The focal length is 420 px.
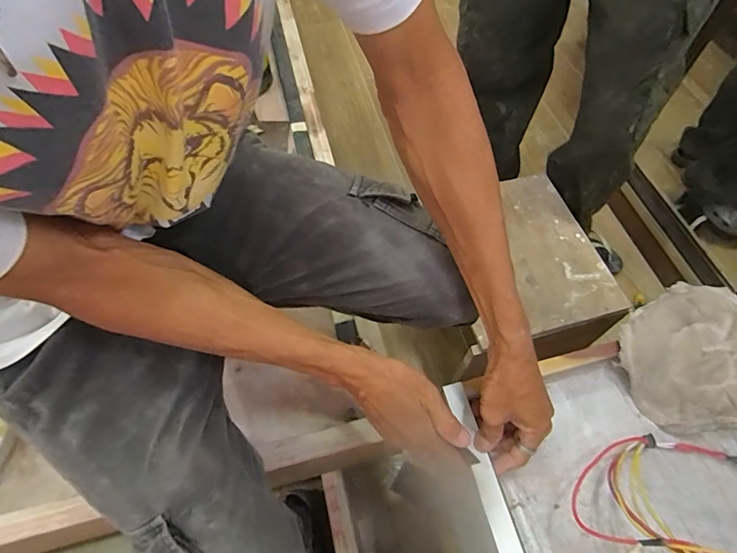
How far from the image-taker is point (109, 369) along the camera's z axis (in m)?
0.384

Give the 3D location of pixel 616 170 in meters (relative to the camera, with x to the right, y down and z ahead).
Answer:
(0.451, -0.193, 0.753)

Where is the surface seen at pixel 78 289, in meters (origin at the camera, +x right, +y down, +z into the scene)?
(-0.206, 0.009, 0.310)

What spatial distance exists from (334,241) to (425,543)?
73.8 centimetres

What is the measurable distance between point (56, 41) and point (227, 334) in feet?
0.762

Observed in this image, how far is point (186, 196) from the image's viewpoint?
33.1cm

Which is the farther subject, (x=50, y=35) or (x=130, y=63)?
(x=130, y=63)

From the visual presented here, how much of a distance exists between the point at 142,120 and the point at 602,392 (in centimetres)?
54.0

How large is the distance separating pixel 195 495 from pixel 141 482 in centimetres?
4.7

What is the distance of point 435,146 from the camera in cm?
33.7

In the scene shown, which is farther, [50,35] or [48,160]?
[48,160]

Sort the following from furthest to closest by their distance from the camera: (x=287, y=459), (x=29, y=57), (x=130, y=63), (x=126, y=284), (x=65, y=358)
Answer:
1. (x=287, y=459)
2. (x=65, y=358)
3. (x=126, y=284)
4. (x=130, y=63)
5. (x=29, y=57)

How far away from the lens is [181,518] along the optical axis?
1.266ft

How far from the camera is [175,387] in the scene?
1.329 feet

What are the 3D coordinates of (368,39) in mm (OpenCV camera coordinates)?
(1, -167, 299)

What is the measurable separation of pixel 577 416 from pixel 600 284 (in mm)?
398

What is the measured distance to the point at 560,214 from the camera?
0.870 metres

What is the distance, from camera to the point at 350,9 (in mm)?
269

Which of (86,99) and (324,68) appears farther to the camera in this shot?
(324,68)

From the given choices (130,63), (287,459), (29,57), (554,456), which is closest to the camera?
(29,57)

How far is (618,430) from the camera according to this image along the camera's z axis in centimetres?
47.9

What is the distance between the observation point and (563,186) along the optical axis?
89.6 centimetres

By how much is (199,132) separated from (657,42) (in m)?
0.672
